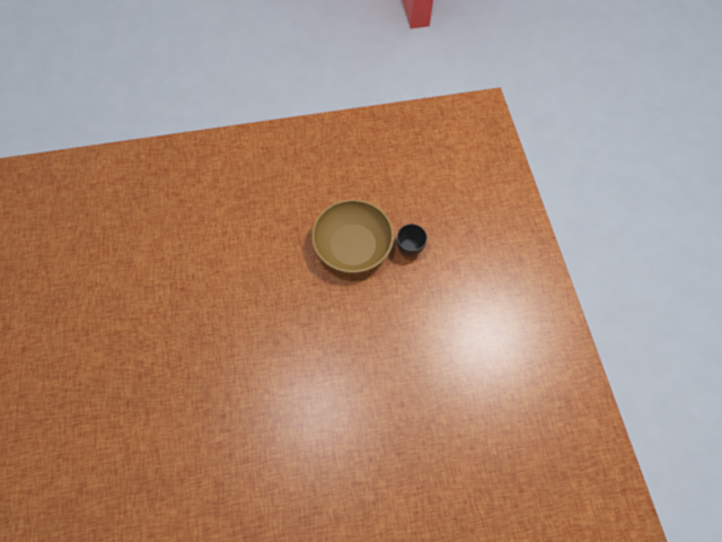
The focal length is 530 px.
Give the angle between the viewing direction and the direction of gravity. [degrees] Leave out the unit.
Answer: 24
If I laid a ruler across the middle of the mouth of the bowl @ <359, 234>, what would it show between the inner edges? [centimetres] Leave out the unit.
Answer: 12.4
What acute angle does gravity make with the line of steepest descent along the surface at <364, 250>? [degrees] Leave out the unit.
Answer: 90
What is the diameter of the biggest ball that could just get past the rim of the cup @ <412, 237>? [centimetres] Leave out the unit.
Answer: 4.6
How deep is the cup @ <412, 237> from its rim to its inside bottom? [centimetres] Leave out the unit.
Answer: 3.8
